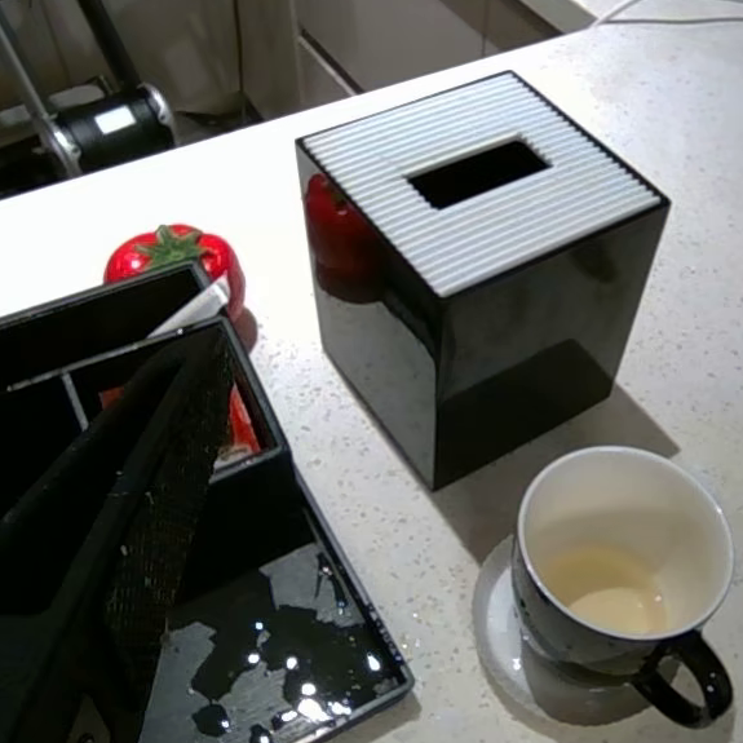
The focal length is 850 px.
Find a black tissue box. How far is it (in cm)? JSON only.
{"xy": [483, 224], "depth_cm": 38.3}
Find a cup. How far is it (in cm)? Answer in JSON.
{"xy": [622, 573], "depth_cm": 40.9}
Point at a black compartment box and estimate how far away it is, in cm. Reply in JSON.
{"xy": [283, 666], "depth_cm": 40.3}
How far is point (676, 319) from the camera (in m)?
0.565
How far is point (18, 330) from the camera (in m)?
0.410
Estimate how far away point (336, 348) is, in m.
0.502
